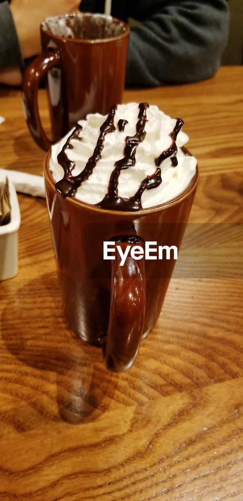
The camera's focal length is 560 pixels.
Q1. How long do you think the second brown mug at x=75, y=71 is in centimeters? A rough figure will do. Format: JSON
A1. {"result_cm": 13}

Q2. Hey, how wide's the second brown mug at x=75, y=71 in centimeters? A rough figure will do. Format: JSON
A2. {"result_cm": 9}

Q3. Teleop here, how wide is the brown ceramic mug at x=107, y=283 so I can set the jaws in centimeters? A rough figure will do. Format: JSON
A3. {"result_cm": 9}

